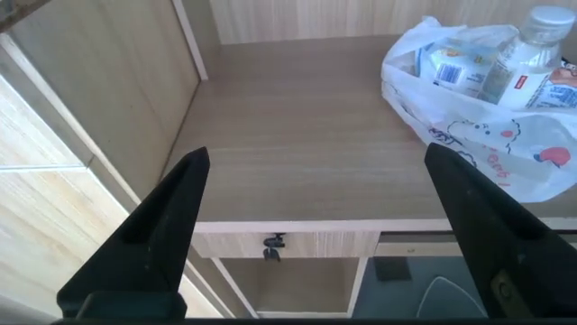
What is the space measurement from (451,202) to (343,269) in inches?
31.29

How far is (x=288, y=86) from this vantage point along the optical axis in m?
0.55

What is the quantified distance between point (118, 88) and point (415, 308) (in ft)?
3.21

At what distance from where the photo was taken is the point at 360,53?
597 millimetres

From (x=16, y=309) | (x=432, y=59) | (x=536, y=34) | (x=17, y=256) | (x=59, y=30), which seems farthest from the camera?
(x=16, y=309)

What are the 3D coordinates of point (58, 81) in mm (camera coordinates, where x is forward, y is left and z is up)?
(259, 203, 79)

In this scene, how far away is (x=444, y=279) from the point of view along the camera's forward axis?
965mm

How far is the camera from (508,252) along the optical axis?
0.267 ft

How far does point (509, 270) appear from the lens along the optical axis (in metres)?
0.08

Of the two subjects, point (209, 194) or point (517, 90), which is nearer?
point (517, 90)

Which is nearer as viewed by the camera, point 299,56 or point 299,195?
point 299,195

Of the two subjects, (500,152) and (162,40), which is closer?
(500,152)

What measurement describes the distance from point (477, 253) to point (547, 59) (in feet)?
1.05

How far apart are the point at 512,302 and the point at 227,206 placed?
1.132 feet

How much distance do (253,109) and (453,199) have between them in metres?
0.43

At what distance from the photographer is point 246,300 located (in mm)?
725

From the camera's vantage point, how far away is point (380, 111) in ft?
1.61

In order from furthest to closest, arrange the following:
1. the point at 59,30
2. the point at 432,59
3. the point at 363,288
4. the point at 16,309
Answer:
the point at 363,288 > the point at 16,309 > the point at 432,59 > the point at 59,30

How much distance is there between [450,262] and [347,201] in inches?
32.70

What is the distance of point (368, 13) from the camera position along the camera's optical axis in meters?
0.61

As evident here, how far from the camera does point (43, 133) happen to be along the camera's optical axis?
269 mm

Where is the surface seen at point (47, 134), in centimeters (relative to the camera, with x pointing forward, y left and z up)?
(27.1, 22.2, 3.3)

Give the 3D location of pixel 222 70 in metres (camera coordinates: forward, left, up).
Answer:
(0.589, 0.133, 0.198)
